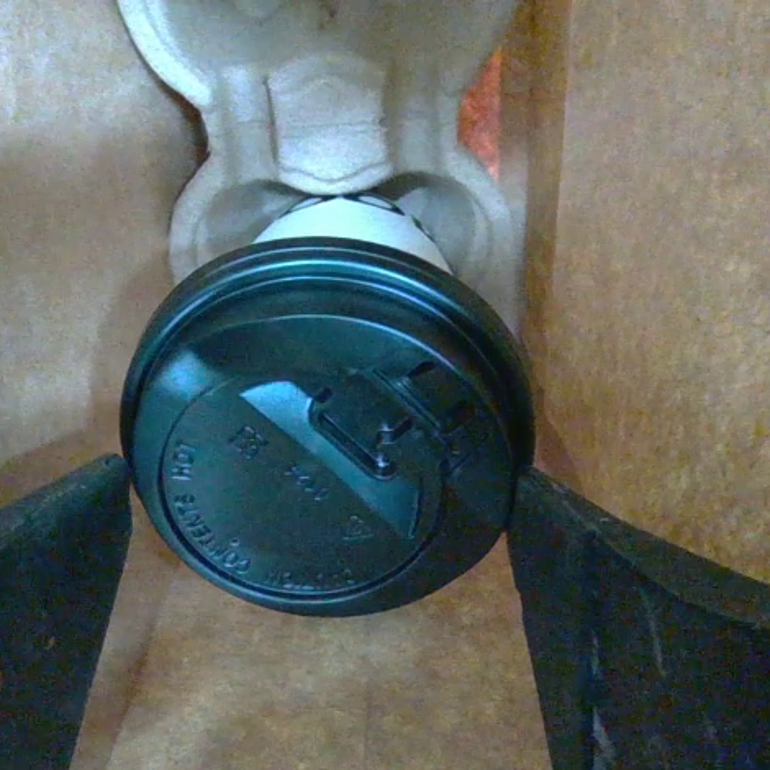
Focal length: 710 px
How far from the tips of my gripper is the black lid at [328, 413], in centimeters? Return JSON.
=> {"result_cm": 2.8}
